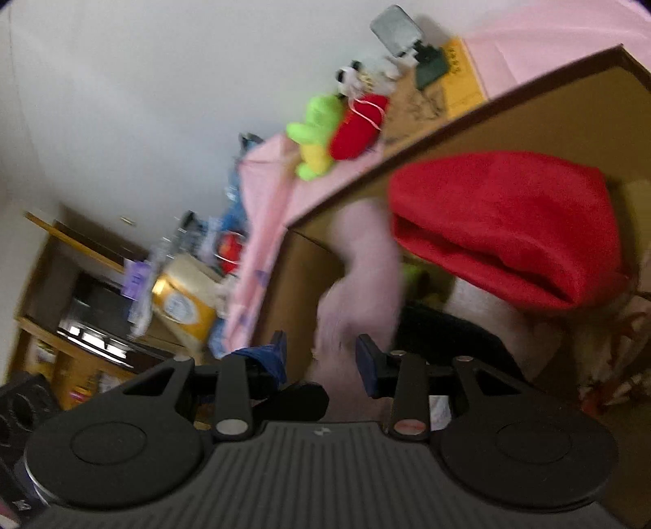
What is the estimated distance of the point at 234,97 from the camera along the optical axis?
0.620m

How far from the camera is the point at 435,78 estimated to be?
374 mm

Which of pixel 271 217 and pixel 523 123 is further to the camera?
pixel 271 217

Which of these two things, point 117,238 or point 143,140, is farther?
point 117,238

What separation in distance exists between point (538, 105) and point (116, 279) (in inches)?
133.33

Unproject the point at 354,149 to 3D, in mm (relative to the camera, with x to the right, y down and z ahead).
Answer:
(53, -203, 494)

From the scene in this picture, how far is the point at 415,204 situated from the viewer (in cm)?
15.9

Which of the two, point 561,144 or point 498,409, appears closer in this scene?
point 498,409

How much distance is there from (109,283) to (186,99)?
3112mm

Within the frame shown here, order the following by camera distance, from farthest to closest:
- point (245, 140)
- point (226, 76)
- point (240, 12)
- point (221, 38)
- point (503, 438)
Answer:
point (245, 140) → point (226, 76) → point (221, 38) → point (240, 12) → point (503, 438)

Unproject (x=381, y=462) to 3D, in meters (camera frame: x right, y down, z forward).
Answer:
(0.012, 0.039, 0.051)

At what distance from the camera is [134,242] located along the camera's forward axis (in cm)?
157.2

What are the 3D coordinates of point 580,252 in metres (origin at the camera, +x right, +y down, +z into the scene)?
(0.102, -0.006, 0.089)

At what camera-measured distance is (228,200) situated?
1.010 meters

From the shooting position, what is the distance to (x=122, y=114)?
689 millimetres

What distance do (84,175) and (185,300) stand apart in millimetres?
935

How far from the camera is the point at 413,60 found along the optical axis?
445mm

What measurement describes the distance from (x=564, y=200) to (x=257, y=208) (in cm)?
59.8

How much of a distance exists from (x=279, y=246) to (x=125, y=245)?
1.848m

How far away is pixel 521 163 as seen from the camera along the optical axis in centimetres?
12.3

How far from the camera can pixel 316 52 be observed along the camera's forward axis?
0.489 m

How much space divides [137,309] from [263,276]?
2.243ft

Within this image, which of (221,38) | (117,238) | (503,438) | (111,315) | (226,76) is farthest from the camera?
(111,315)
